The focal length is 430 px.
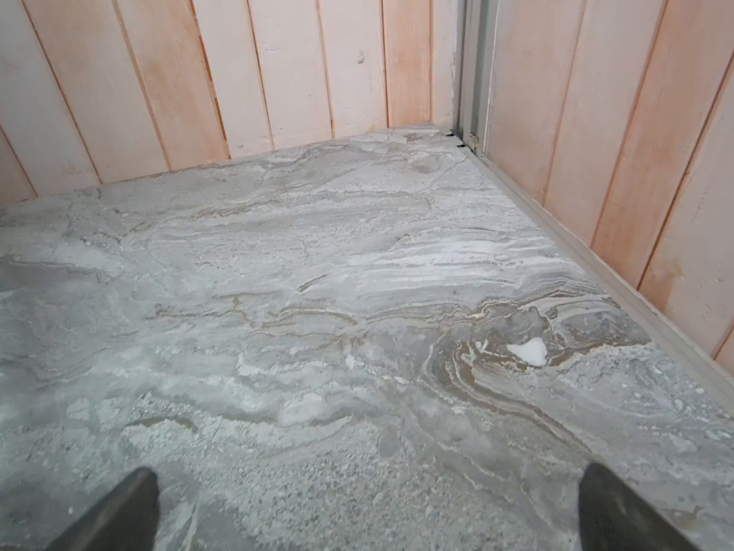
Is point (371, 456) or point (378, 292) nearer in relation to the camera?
point (371, 456)

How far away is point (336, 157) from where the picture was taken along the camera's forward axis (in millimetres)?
442

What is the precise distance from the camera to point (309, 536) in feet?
0.620

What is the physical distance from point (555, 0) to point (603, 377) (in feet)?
0.975

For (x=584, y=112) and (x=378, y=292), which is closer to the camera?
(x=378, y=292)

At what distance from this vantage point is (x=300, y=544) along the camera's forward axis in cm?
18.7

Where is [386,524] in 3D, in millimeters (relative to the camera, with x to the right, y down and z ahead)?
(8, 98, 190)

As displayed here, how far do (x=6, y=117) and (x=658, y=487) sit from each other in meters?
0.564

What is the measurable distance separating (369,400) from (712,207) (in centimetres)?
24.4

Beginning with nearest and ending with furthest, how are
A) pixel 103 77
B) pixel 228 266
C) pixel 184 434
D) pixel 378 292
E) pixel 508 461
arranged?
pixel 508 461
pixel 184 434
pixel 378 292
pixel 228 266
pixel 103 77

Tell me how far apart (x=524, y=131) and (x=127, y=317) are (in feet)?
1.284

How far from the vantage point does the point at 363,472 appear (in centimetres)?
20.6

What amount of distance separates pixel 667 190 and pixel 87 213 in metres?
0.477

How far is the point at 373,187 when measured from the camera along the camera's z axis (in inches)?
15.48

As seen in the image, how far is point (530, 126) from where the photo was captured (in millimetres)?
428

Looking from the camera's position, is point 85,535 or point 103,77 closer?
point 85,535

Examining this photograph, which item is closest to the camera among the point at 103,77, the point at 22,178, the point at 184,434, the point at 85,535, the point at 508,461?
the point at 85,535

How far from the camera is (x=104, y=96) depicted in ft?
1.362

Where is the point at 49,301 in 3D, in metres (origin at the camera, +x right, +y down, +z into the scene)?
(-0.227, 0.017, 0.309)

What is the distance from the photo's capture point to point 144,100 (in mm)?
426

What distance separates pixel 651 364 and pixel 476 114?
1.101 feet

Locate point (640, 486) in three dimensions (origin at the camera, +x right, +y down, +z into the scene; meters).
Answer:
(0.119, 0.085, 0.194)

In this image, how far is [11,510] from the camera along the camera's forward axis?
0.205m
